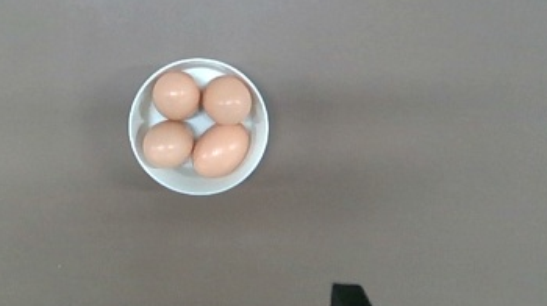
**Question:** Edge to edge, how wide is the brown egg at (219,150)? In centimetres, please. Tell me briefly.
**Answer:** A grasp on the brown egg at (219,150) requires a jaw opening of about 4.4 cm.

**Question:** Along the viewing direction, how far away is the bowl? In centimetres, please. Tell me briefly.
**Answer:** The bowl lies at roughly 52.7 cm from the camera.

**Question:** Can you estimate how far the bowl at (182,178) is from the brown egg at (219,150)? In centimetres, please. Tell me briefly.
**Answer:** The brown egg at (219,150) and the bowl at (182,178) are 4.3 cm apart.

